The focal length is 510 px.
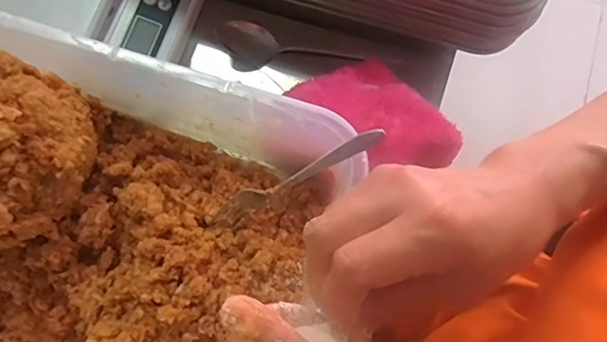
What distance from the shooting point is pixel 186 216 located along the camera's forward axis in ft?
1.33

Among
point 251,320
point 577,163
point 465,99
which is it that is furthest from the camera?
point 465,99

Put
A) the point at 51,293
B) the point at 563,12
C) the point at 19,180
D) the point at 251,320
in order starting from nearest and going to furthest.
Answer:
the point at 251,320, the point at 19,180, the point at 51,293, the point at 563,12

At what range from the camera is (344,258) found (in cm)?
20.9

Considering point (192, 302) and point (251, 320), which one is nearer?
point (251, 320)

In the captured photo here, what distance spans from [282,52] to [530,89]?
1279 mm

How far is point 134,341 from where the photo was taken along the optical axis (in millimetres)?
369

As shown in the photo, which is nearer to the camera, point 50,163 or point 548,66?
point 50,163

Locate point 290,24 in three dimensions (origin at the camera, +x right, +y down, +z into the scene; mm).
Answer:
(-14, -150, 518)

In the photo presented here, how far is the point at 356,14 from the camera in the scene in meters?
0.47

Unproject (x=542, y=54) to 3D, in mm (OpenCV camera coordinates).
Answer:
(693, -337, 1464)

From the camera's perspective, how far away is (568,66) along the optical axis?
1477 mm

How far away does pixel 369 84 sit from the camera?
444 millimetres

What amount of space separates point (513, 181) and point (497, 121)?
1.49 meters

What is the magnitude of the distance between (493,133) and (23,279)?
1519mm

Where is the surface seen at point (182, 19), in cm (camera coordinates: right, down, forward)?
(-11.4, -14.3, 47.8)

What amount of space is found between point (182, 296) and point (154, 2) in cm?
27.2

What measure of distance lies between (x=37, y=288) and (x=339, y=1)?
1.163 feet

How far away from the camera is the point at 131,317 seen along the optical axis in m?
0.38

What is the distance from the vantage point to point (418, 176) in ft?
0.76

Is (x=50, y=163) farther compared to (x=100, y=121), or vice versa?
(x=100, y=121)

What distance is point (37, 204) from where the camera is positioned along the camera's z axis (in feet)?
1.27

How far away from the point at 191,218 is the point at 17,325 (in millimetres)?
162
